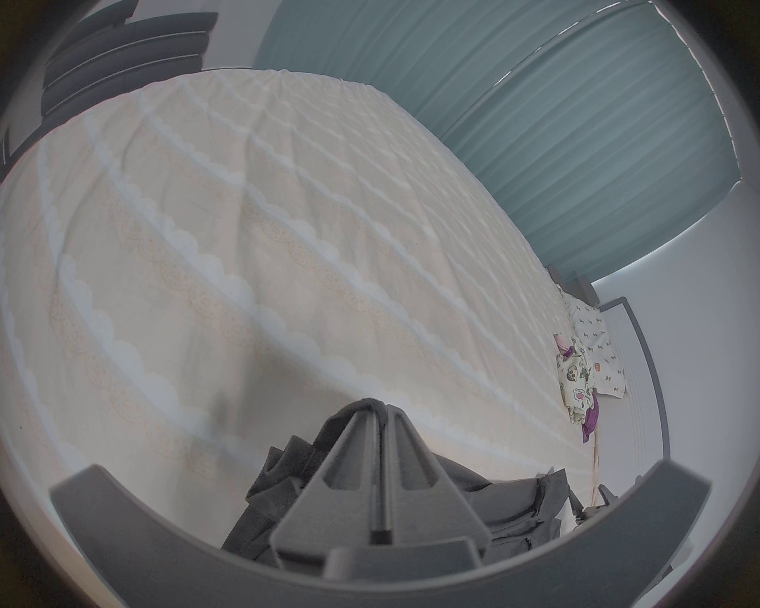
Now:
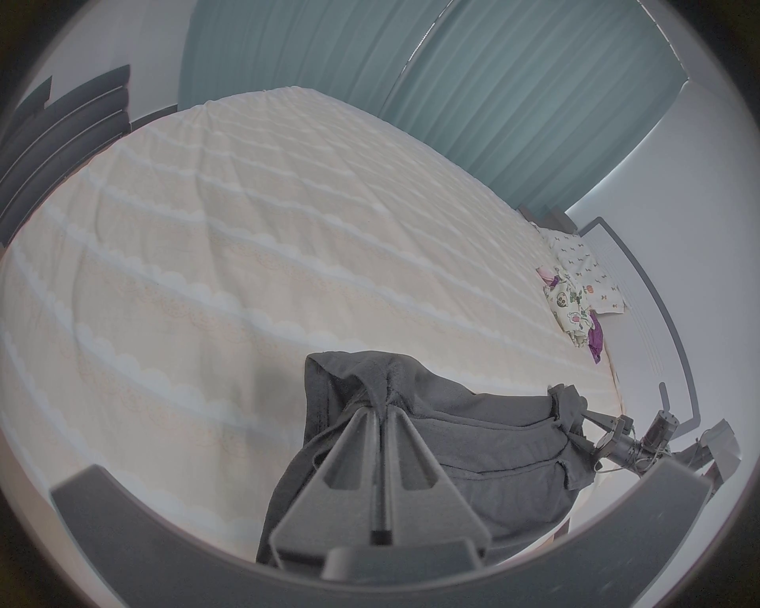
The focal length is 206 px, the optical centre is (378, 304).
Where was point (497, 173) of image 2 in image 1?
[537, 228]
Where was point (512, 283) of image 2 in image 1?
[532, 345]
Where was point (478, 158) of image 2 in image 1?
[522, 207]
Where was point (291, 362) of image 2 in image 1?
[294, 386]
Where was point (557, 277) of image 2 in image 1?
[572, 348]
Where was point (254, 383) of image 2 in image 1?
[244, 399]
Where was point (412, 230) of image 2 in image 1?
[455, 265]
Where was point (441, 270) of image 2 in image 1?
[474, 316]
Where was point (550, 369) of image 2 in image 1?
[545, 443]
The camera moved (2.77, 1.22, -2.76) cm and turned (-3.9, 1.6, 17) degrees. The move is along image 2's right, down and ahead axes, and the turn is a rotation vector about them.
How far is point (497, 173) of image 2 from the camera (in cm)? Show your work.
Same point in image 1: (537, 228)
Lens distortion: too large to triangulate
Estimated depth: about 123.6 cm
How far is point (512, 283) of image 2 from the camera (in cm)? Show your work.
Same point in image 1: (532, 345)
Lens distortion: too large to triangulate
Estimated depth: about 43.7 cm
